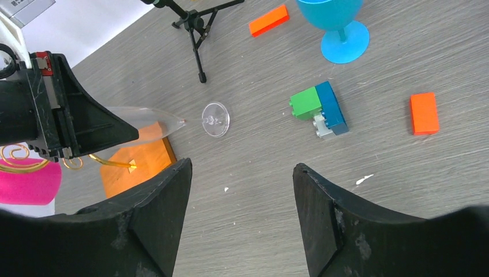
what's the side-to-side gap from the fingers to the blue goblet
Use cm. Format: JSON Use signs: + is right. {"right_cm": 9.6}
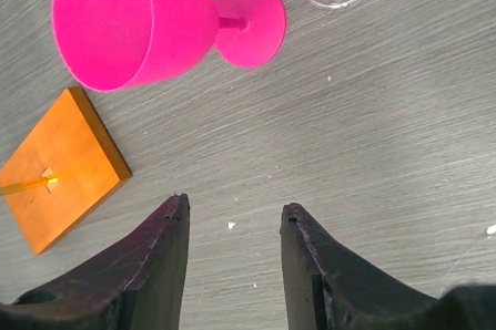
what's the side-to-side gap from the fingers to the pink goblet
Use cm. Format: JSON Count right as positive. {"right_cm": -6.6}
